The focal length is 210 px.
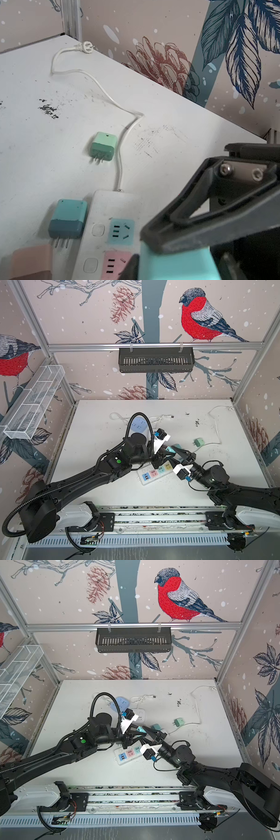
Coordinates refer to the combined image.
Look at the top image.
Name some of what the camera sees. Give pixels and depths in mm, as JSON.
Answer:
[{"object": "green plug", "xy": [103, 144], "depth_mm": 409}, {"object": "brown plug", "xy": [30, 271], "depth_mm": 265}, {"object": "dark teal plug", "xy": [68, 218], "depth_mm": 310}]

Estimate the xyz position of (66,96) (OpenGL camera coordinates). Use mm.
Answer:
(-163, 93, -527)

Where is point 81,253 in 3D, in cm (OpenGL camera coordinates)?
(-7.0, -13.6, -27.9)

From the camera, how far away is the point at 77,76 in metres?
0.59

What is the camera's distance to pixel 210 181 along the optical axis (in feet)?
0.36

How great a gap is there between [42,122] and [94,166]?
144 millimetres

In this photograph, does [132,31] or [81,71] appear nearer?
[81,71]

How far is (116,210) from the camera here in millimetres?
321

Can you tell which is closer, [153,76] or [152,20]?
[152,20]

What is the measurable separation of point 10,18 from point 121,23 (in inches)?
11.04

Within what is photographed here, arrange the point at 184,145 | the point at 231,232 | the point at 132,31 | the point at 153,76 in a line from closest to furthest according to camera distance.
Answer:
1. the point at 231,232
2. the point at 184,145
3. the point at 132,31
4. the point at 153,76

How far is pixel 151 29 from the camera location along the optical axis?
24.27 inches

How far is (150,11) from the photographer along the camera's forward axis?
1.929ft

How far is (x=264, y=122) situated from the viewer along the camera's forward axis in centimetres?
57.4

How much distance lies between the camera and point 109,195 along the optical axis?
337mm

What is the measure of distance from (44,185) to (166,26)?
1.584 feet

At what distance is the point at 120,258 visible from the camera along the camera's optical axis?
27.8cm

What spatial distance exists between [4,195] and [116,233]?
18.0 centimetres
